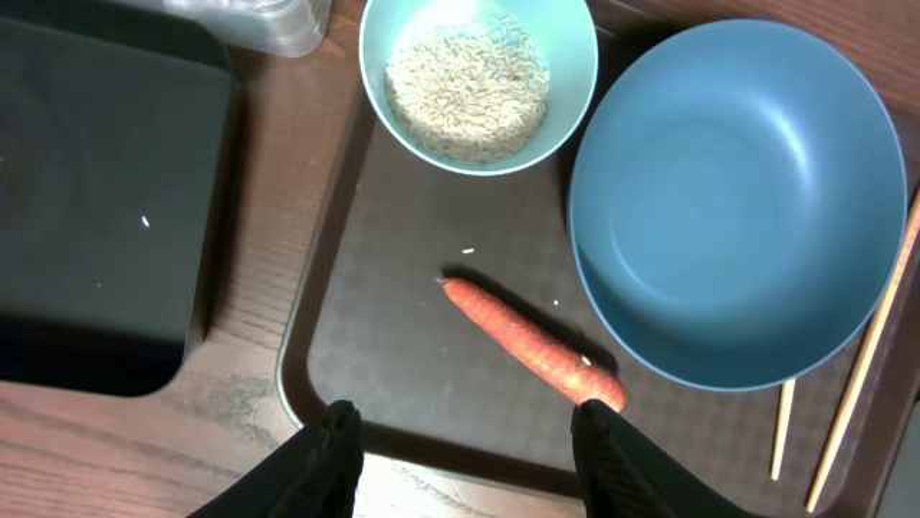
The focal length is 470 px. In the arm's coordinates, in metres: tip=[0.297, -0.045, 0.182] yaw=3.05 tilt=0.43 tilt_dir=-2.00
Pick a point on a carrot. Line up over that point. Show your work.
Carrot: at (561, 366)
Going straight down, the gripper lands at: (416, 299)
Error right in the picture ≈ 0.082 m
Error up in the picture ≈ -0.037 m
Picture right, in the arm's axes = (cos(yaw), sin(yaw)) = (cos(3.05), sin(3.05)) = (-0.996, 0.091)
Picture up, in the arm's axes = (-sin(yaw), cos(yaw)) = (-0.091, -0.996)
Move = error right * picture right + error up * picture up = 0.082 * (-0.996, 0.091) + (-0.037) * (-0.091, -0.996) = (-0.078, 0.044) m
Goal = tip + move = (0.297, -0.045) + (-0.078, 0.044) = (0.219, -0.001) m
Distance to move = sqrt((-0.078)^2 + 0.044^2) = 0.090 m
Lined up before the move (within 0.02 m)? 0.090 >= 0.02, so no
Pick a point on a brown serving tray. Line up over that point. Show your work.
Brown serving tray: at (384, 350)
Going straight down, the gripper lands at: (416, 299)
Error right in the picture ≈ -0.019 m
Error up in the picture ≈ -0.031 m
Picture right, in the arm's axes = (cos(yaw), sin(yaw)) = (cos(3.05), sin(3.05)) = (-0.996, 0.091)
Picture up, in the arm's axes = (-sin(yaw), cos(yaw)) = (-0.091, -0.996)
Move = error right * picture right + error up * picture up = -0.019 * (-0.996, 0.091) + (-0.031) * (-0.091, -0.996) = (0.022, 0.029) m
Goal = tip + move = (0.297, -0.045) + (0.022, 0.029) = (0.319, -0.016) m
Distance to move = sqrt(0.022^2 + 0.029^2) = 0.036 m
Lined up before the move (within 0.02 m)? 0.036 >= 0.02, so no
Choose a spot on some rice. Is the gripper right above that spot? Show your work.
Rice: at (467, 72)
Going straight down, the gripper lands at: (416, 299)
Error right in the picture ≈ 0.027 m
Error up in the picture ≈ 0.129 m
Picture right, in the arm's axes = (cos(yaw), sin(yaw)) = (cos(3.05), sin(3.05)) = (-0.996, 0.091)
Picture up, in the arm's axes = (-sin(yaw), cos(yaw)) = (-0.091, -0.996)
Move = error right * picture right + error up * picture up = 0.027 * (-0.996, 0.091) + 0.129 * (-0.091, -0.996) = (-0.039, -0.126) m
Goal = tip + move = (0.297, -0.045) + (-0.039, -0.126) = (0.258, -0.171) m
Distance to move = sqrt((-0.039)^2 + (-0.126)^2) = 0.132 m
Lined up (within 0.02 m)? 0.132 >= 0.02, so no
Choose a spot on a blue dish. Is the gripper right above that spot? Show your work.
Blue dish: at (739, 192)
Going straight down, the gripper lands at: (416, 299)
Error right in the picture ≈ 0.207 m
Error up in the picture ≈ 0.067 m
Picture right, in the arm's axes = (cos(yaw), sin(yaw)) = (cos(3.05), sin(3.05)) = (-0.996, 0.091)
Picture up, in the arm's axes = (-sin(yaw), cos(yaw)) = (-0.091, -0.996)
Move = error right * picture right + error up * picture up = 0.207 * (-0.996, 0.091) + 0.067 * (-0.091, -0.996) = (-0.212, -0.048) m
Goal = tip + move = (0.297, -0.045) + (-0.212, -0.048) = (0.085, -0.093) m
Distance to move = sqrt((-0.212)^2 + (-0.048)^2) = 0.217 m
Lined up (within 0.02 m)? 0.217 >= 0.02, so no
